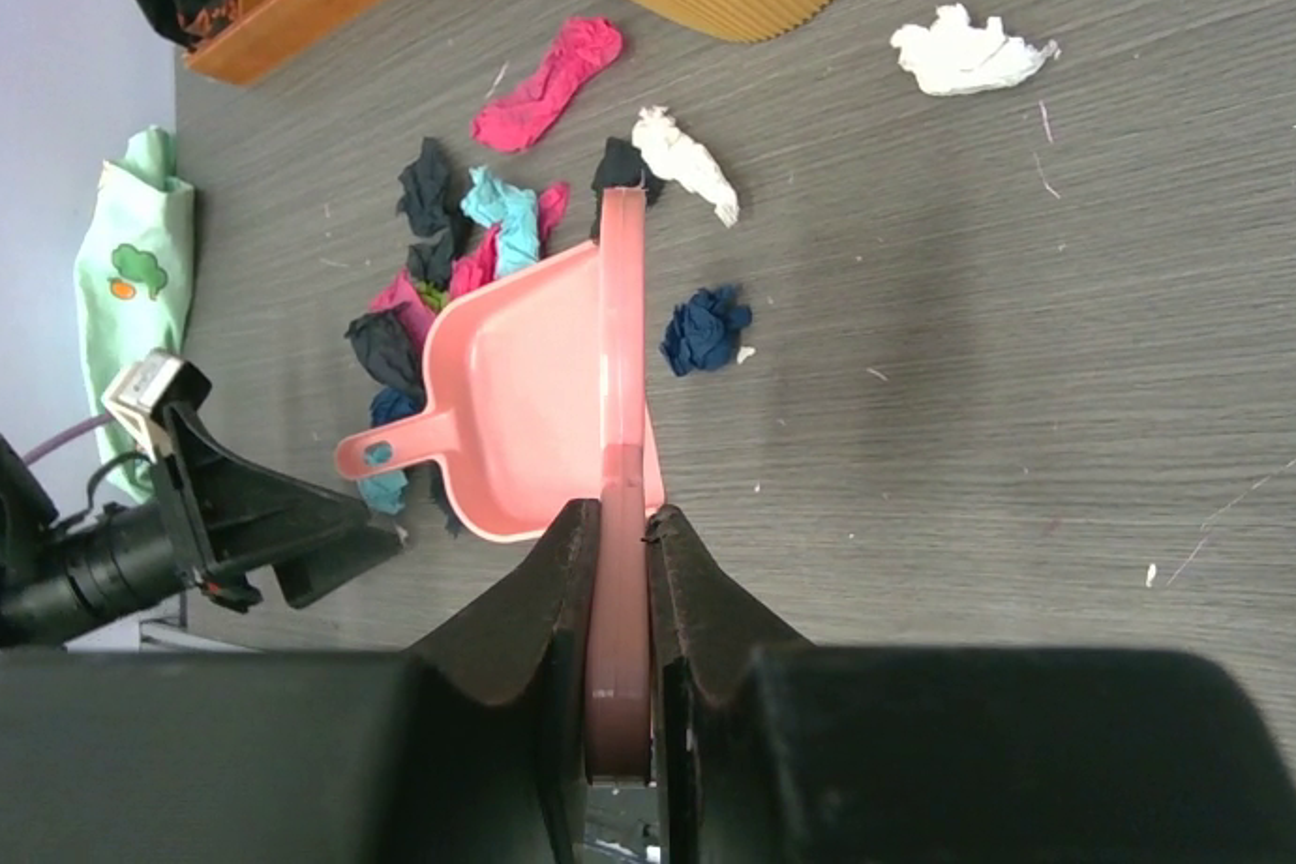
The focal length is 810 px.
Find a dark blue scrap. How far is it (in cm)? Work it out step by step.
Position in the image: (708, 321)
Edge pixels: (664, 355), (746, 307)
Span in pixels = sqrt((746 - 664)**2 + (355 - 307)**2) = 95 px
Actual span ~ 4.5 cm
Distance = focal length * actual span / span in pixels = 810 * 4.5 / 95 = 38.4 cm
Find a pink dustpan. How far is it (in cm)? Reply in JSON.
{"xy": [509, 424], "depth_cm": 47.2}
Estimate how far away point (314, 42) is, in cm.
59.9
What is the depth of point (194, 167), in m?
0.717
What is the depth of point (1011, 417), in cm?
31.1
